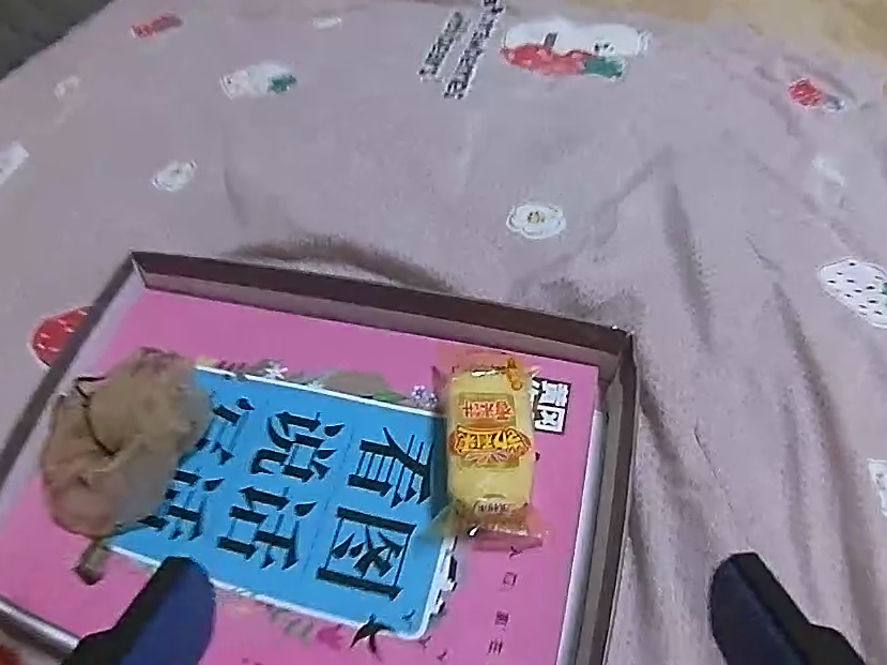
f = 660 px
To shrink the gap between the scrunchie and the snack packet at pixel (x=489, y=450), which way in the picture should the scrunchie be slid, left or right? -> right
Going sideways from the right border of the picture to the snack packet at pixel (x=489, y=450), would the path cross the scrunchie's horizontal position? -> no
